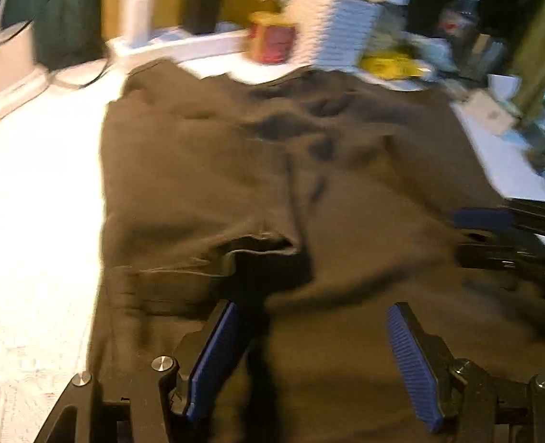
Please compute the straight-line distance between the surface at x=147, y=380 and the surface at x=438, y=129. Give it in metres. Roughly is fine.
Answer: 0.36m
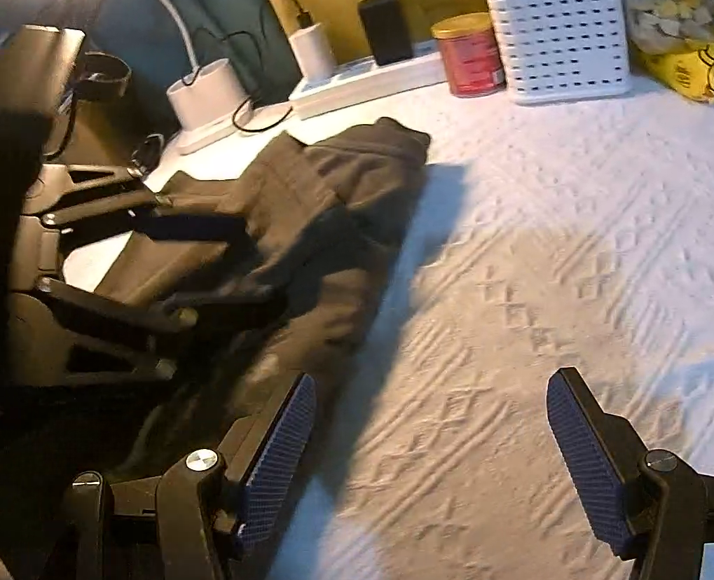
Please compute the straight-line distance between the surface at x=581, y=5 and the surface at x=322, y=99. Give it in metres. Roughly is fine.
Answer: 0.26m
